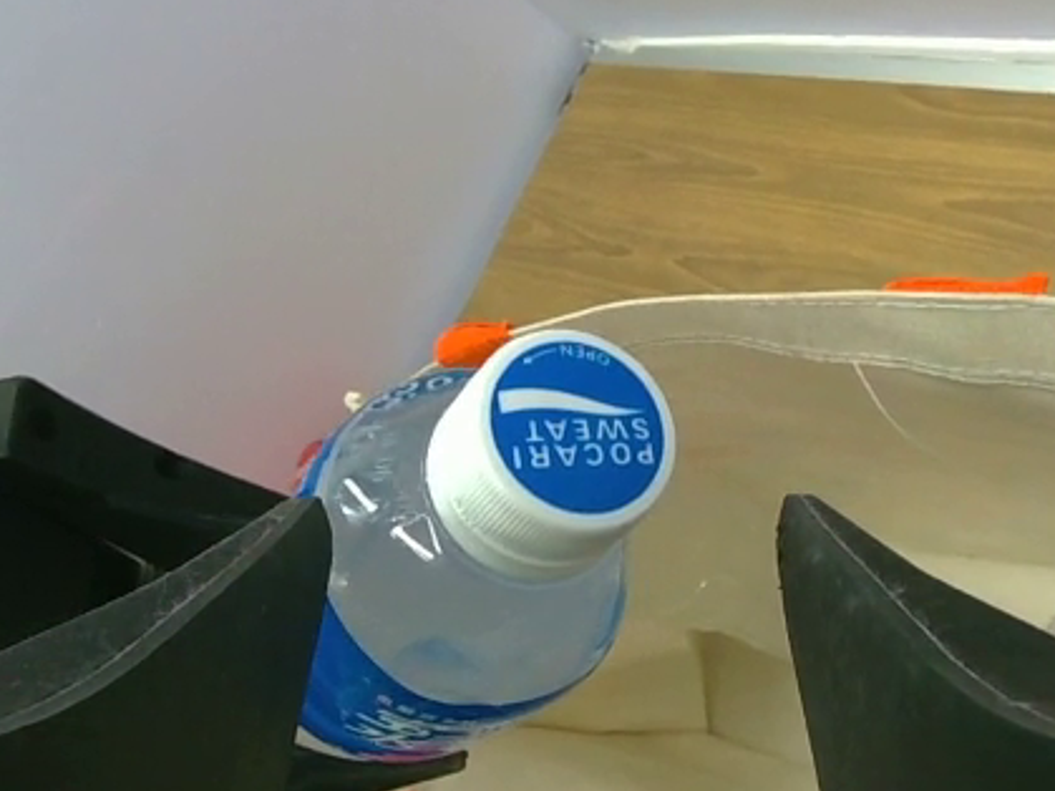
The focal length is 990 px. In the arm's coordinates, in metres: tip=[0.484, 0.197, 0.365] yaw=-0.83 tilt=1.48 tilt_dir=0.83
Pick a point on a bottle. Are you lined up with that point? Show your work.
Bottle: at (487, 489)
Spot straight below the gripper: (550, 513)
Error right in the image ≈ 0.010 m (measured parallel to the ground, though from here the point appears left of the landing spot)
Error up in the image ≈ -0.008 m (measured parallel to the ground, though from here the point appears above the landing spot)
Image right, in the arm's axes = (cos(yaw), sin(yaw)) = (cos(-0.83), sin(-0.83)) = (0.675, -0.738)
Image up, in the arm's axes = (-sin(yaw), cos(yaw)) = (0.738, 0.675)
Move = error right × image right + error up × image up = 0.010 × (0.675, -0.738) + (-0.008) × (0.738, 0.675) = (0.001, -0.013) m
New position = tip + move = (0.484, 0.197) + (0.001, -0.013) = (0.485, 0.184) m
Length of the move = √(0.001² + (-0.013)²) = 0.013 m
Lined up (within 0.02 m)? 0.013 < 0.02, so yes
